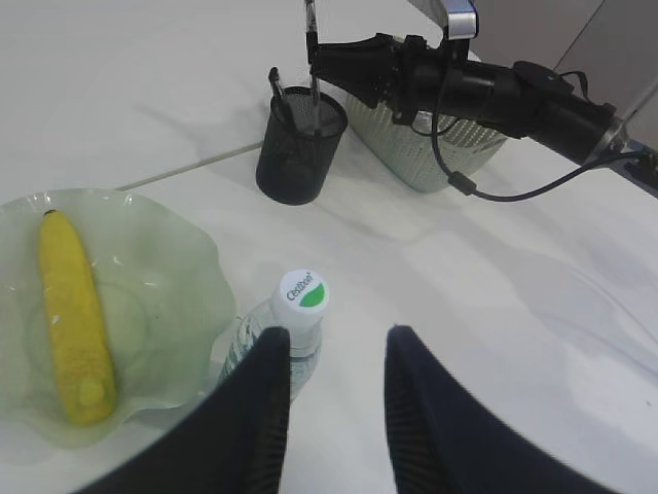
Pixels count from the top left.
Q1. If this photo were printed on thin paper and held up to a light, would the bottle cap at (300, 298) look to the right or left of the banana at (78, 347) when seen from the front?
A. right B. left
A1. A.

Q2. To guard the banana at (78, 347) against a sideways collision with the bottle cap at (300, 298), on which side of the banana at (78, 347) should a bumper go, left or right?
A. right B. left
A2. A.

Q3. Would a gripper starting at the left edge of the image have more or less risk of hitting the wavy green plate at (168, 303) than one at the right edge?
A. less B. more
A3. B.

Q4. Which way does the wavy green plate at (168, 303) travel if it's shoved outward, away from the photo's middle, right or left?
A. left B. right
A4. A.

